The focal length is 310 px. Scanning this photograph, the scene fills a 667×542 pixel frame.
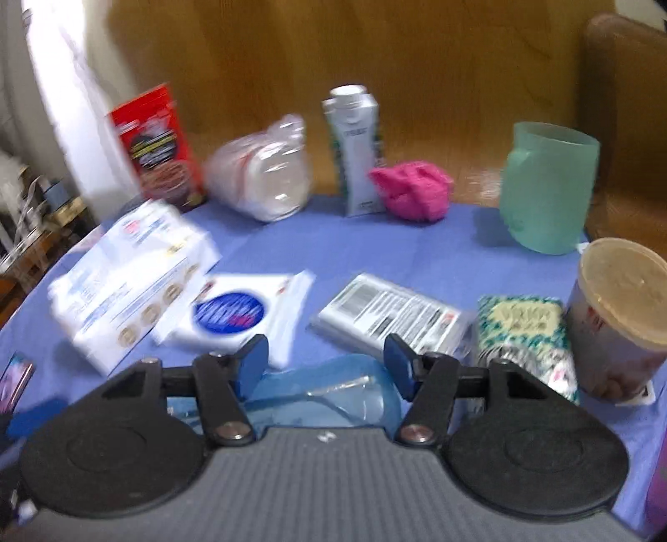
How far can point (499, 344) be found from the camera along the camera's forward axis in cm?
13.3

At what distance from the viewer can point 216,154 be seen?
0.364 metres

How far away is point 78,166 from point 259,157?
0.526 m

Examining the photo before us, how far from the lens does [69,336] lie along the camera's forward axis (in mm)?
173

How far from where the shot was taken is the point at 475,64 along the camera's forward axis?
0.246 meters

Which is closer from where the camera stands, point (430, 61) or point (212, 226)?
point (430, 61)

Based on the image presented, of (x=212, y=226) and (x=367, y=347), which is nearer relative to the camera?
(x=367, y=347)

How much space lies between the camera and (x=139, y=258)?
222 millimetres

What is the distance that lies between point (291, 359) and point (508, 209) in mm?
208

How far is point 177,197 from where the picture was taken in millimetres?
399

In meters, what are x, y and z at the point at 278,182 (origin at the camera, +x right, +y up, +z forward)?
(-0.047, 0.088, 0.315)

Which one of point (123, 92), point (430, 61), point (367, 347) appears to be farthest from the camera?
point (123, 92)

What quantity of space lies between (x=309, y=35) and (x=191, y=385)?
381mm

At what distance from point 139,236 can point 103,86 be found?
22.35 inches

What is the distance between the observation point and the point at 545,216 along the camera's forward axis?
20.0 cm

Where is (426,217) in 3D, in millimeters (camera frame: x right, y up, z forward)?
(93, 45, 270)

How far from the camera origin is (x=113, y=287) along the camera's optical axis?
0.661 ft

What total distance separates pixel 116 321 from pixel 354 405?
18.7 cm

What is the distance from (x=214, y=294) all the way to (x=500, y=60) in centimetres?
35.4

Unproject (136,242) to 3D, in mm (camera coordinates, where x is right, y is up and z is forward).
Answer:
(-154, 20, 222)

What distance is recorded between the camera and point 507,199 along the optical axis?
0.220 m

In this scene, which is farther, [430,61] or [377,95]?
[377,95]

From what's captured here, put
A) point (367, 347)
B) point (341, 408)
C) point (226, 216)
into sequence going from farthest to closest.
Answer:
point (226, 216), point (367, 347), point (341, 408)
